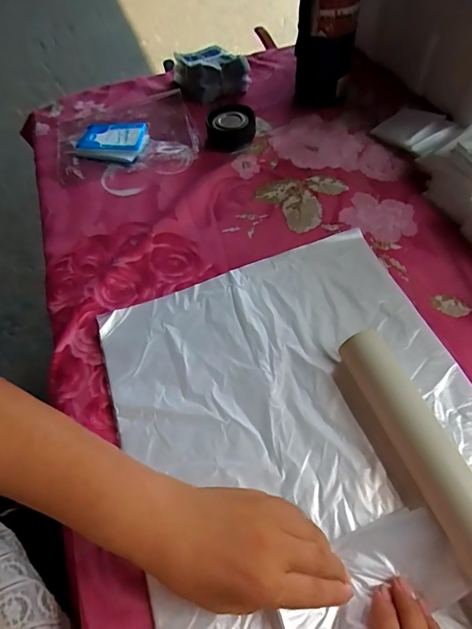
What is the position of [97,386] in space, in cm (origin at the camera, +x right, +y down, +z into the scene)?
(-13.0, 6.8, 38.5)

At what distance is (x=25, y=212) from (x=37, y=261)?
0.619 feet

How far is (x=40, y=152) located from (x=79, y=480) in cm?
51.6

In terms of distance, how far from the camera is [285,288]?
1.401ft

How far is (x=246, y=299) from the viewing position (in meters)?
0.426

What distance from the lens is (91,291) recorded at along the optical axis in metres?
0.438

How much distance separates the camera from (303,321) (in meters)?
0.405

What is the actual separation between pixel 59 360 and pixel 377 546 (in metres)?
0.324

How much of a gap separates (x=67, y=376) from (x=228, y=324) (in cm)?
16.4

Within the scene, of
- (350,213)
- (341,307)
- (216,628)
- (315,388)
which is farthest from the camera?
(350,213)

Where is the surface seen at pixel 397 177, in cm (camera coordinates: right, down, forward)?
(20.2, -17.1, 51.0)

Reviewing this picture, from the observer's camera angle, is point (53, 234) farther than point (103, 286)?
Yes

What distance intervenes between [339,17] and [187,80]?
0.721 ft

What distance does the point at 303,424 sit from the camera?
348 mm

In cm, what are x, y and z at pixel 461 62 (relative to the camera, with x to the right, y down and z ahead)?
(28.7, -32.2, 52.2)

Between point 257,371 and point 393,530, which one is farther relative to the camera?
point 257,371

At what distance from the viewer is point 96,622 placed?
285 mm

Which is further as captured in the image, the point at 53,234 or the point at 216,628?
the point at 53,234

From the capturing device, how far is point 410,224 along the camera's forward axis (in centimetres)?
47.0

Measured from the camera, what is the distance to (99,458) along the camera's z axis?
0.856 feet

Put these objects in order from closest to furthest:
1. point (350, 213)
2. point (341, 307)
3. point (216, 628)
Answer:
point (216, 628)
point (341, 307)
point (350, 213)

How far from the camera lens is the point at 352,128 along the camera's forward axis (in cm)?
57.0

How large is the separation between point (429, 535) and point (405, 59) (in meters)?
0.632
